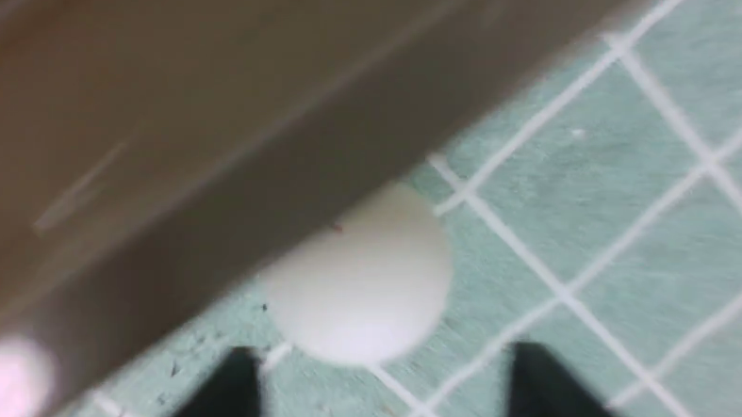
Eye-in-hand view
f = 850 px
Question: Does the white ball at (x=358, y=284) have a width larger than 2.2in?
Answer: No

